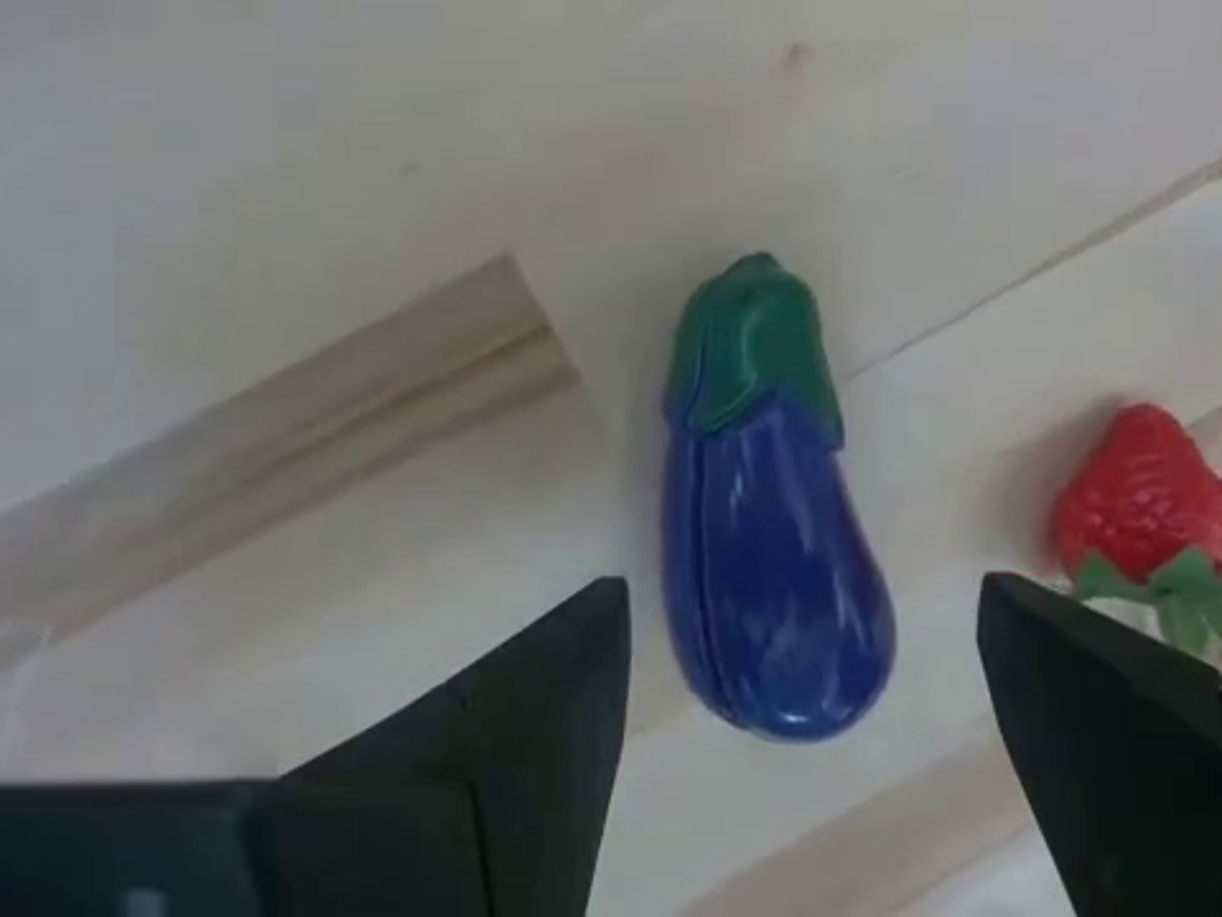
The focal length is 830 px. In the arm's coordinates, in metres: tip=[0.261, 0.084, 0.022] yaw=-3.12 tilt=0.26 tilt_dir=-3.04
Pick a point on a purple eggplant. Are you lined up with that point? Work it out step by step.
Purple eggplant: at (772, 582)
Spot straight below the gripper: (791, 581)
Gap right in the image ≈ -0.003 m
Gap up in the image ≈ 0.000 m
Image right, in the arm's axes = (cos(yaw), sin(yaw)) = (cos(-3.12), sin(-3.12)) = (-1.000, -0.022)
Image up, in the arm's axes = (-sin(yaw), cos(yaw)) = (0.022, -1.000)
Move = gap right × image right + gap up × image up = -0.003 × (-1.000, -0.022) + 0.000 × (0.022, -1.000) = (0.003, 0.000) m
Target = tip + move = (0.261, 0.084) + (0.003, 0.000) = (0.264, 0.084) m
Length of the move = √(0.003² + 0.000²) = 0.003 m
Lined up (within 0.02 m)? 0.003 < 0.02, so yes
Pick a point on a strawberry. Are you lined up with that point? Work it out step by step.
Strawberry: at (1151, 520)
Spot straight below the gripper: (791, 581)
Gap right in the image ≈ 0.067 m
Gap up in the image ≈ -0.001 m
Image right, in the arm's axes = (cos(yaw), sin(yaw)) = (cos(-3.12), sin(-3.12)) = (-1.000, -0.022)
Image up, in the arm's axes = (-sin(yaw), cos(yaw)) = (0.022, -1.000)
Move = gap right × image right + gap up × image up = 0.067 × (-1.000, -0.022) + (-0.001) × (0.022, -1.000) = (-0.067, 0.000) m
Target = tip + move = (0.261, 0.084) + (-0.067, 0.000) = (0.194, 0.084) m
Length of the move = √((-0.067)² + 0.000²) = 0.067 m
Lined up (within 0.02 m)? 0.067 ≥ 0.02, so no
